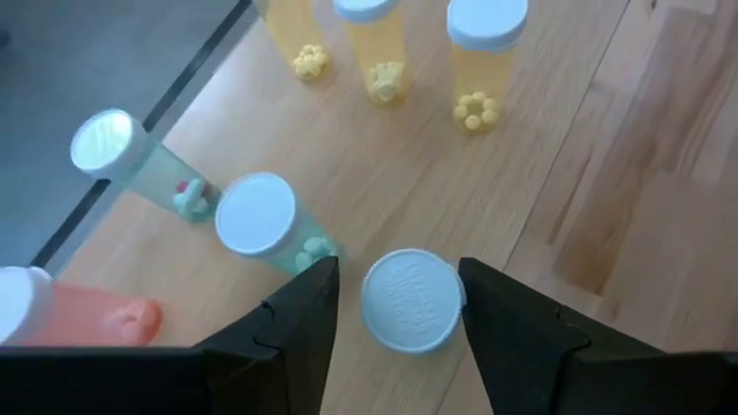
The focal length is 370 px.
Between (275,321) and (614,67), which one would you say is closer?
(275,321)

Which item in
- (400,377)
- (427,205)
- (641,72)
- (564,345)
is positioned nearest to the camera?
(564,345)

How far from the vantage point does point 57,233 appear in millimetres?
1489

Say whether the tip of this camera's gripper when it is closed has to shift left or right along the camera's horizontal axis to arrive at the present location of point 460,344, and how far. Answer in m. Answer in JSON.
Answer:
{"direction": "right", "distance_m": 0.024}

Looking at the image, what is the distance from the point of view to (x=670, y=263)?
0.879 ft

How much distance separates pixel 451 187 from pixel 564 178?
0.186 metres

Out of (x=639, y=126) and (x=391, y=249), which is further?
(x=639, y=126)

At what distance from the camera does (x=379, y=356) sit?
145mm

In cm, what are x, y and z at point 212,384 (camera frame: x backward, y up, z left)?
(-3.5, -1.6, 1.5)

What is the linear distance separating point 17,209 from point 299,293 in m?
2.123

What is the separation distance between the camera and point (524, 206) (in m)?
0.158

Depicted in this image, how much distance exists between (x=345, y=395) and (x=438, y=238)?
73 millimetres

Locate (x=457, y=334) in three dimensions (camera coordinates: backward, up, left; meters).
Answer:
(-0.145, -0.048, -0.033)

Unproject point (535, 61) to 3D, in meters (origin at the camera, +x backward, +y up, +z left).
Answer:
(-0.183, 0.073, -0.081)

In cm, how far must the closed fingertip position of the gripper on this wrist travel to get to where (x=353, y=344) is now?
5.6

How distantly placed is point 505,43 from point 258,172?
128mm

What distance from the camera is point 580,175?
30.5 cm

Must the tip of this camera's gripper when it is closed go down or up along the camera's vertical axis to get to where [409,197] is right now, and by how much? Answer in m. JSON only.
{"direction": "up", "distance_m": 0.025}

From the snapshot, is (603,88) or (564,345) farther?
(603,88)

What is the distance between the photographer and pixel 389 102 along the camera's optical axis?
0.188 m

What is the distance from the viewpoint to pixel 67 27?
6.577 ft

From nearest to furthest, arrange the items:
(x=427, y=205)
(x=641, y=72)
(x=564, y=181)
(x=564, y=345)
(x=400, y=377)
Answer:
1. (x=564, y=345)
2. (x=400, y=377)
3. (x=427, y=205)
4. (x=564, y=181)
5. (x=641, y=72)

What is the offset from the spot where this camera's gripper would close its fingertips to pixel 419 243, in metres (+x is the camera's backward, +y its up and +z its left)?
(-0.051, 0.005, -0.010)

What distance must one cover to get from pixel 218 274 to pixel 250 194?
7.6 centimetres

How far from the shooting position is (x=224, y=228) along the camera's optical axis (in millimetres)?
114

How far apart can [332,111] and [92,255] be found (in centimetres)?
14.6

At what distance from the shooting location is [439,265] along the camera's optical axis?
0.096 m
